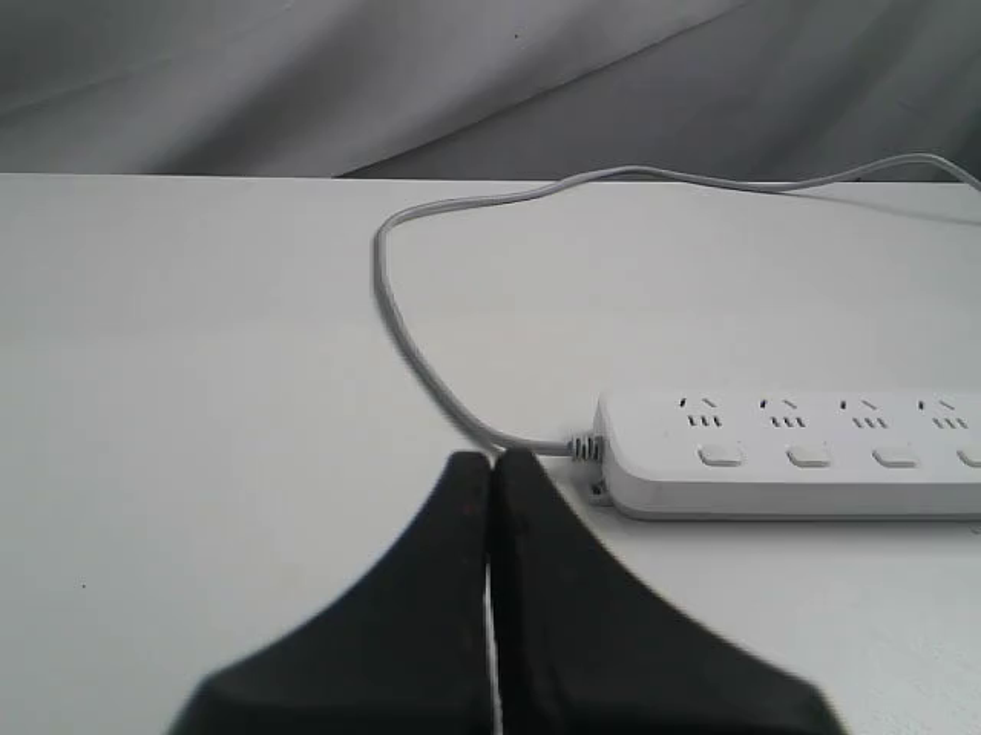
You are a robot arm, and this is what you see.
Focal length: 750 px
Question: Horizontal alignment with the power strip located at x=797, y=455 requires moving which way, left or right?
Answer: I'd say right.

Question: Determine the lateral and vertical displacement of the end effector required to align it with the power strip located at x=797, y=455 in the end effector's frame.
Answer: The gripper should go 13.7 centimeters to the right and 9.8 centimeters down.

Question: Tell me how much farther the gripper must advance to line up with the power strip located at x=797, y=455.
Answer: 19.8 centimeters or so.

